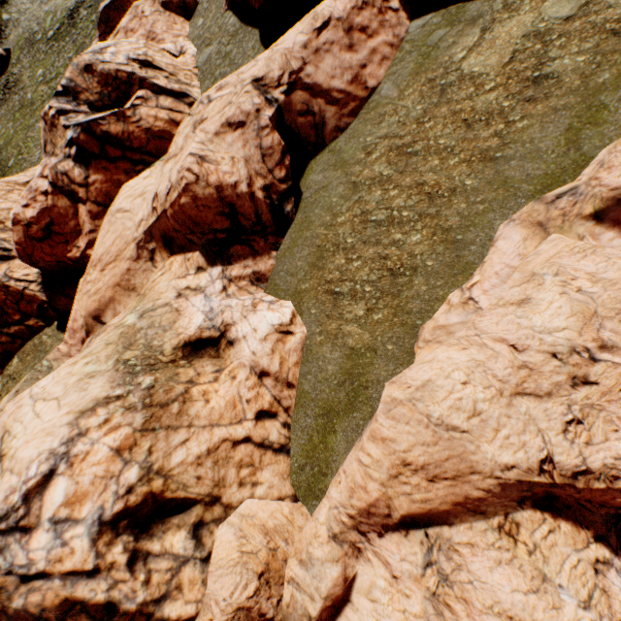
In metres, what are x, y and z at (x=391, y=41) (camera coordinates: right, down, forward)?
(3.54, -11.75, 13.55)

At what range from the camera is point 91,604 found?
23.1 ft

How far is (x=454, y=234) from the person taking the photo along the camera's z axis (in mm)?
9945

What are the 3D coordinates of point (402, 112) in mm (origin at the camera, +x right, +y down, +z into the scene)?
(3701, -8008, 12531)

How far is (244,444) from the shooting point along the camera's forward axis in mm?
9875

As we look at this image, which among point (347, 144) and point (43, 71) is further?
point (43, 71)

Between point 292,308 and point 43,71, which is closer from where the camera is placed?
point 292,308

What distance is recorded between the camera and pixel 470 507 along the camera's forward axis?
252 inches

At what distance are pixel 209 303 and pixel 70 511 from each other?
23.5 feet

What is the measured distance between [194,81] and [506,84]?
21.1 m

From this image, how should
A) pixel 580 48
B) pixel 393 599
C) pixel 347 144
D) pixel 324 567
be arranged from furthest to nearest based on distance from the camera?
pixel 347 144, pixel 580 48, pixel 324 567, pixel 393 599

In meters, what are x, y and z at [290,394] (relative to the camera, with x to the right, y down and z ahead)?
(-0.70, 2.95, 10.92)

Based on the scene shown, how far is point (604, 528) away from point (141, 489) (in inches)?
399

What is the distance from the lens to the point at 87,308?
16.8 metres

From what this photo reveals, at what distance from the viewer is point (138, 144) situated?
63.2ft

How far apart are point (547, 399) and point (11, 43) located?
247 ft

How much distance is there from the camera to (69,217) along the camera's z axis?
19.5 meters

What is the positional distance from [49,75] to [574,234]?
5781 centimetres

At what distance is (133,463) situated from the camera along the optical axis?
27.2ft

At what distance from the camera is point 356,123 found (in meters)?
13.7

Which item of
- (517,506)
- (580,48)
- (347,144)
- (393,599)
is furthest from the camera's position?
(347,144)

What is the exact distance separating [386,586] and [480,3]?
1932 centimetres

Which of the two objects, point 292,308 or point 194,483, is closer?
point 194,483
